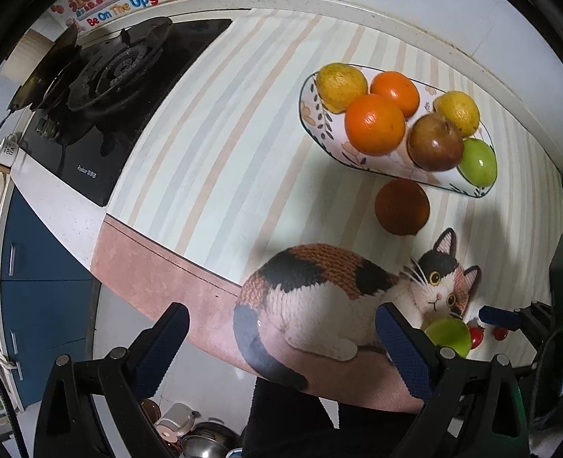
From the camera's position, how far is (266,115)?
0.828 ft

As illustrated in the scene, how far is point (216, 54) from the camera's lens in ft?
0.912

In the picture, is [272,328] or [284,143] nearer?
[272,328]

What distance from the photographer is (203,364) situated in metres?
0.944

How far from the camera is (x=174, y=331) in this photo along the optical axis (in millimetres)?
87

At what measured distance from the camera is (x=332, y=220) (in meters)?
0.229

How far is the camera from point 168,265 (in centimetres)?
23.3

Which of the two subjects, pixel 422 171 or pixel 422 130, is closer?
pixel 422 130

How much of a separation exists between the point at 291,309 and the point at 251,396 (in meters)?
1.022

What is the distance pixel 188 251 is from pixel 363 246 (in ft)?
0.606

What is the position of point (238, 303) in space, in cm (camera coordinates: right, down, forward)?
(-4.4, 7.6, 22.3)

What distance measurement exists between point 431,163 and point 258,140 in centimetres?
19.1

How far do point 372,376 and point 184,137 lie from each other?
14.19 inches

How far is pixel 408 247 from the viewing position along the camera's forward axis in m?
0.220

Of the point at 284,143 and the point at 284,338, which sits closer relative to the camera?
the point at 284,338

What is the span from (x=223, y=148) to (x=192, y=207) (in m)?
0.076

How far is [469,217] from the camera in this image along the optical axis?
0.219m

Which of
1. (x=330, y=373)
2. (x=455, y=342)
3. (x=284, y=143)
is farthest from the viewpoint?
(x=284, y=143)

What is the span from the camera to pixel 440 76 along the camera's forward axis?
25.2cm

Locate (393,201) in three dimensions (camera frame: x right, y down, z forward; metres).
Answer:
(0.099, -0.025, 0.185)

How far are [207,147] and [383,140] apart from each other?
0.635ft

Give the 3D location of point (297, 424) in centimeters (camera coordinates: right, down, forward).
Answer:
(3.0, 35.0, 30.0)

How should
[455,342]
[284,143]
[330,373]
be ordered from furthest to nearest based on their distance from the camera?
[284,143], [330,373], [455,342]
